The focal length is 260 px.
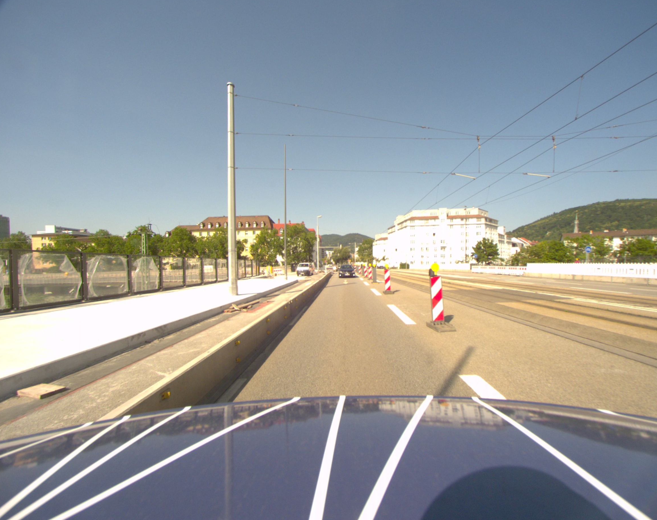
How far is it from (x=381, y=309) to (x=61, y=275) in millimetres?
11022

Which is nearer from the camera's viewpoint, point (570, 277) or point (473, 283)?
point (473, 283)

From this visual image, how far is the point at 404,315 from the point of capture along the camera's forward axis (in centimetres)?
791

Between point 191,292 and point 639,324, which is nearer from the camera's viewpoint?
point 639,324

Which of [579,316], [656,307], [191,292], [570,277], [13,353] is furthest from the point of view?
[570,277]

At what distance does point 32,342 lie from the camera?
5.51 meters

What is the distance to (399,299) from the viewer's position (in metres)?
11.4

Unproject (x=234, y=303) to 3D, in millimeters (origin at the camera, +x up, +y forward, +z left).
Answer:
(-1772, 10570, 3755)

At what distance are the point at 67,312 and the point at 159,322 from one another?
13.2 ft

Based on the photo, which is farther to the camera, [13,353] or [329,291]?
[329,291]

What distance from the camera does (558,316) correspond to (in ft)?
20.4

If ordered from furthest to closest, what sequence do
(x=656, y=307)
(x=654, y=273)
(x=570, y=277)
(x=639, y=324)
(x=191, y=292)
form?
(x=570, y=277) > (x=654, y=273) > (x=191, y=292) > (x=656, y=307) > (x=639, y=324)

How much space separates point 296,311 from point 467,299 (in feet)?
21.1

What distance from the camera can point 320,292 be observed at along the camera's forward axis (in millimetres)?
15152

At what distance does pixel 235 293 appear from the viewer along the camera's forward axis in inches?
473

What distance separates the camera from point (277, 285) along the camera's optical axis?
61.9 ft

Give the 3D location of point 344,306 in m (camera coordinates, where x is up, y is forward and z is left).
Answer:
(-1.80, 9.81, -0.62)

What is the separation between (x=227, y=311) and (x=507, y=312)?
361 inches

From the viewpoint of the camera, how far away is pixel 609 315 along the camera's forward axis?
622cm

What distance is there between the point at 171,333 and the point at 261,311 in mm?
3726

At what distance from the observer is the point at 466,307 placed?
8.69m

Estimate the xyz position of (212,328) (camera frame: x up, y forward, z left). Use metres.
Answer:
(-1.96, 7.51, 3.31)

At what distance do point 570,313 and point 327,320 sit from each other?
6.65 m
